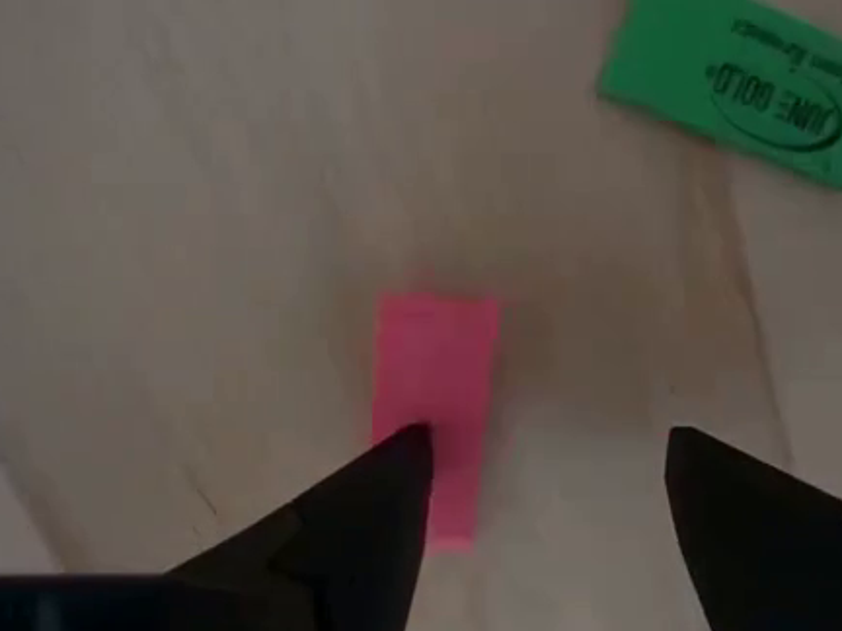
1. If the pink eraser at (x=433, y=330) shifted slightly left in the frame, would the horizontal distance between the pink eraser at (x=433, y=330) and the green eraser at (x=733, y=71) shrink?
no
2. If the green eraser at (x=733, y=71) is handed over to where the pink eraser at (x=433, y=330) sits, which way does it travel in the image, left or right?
left
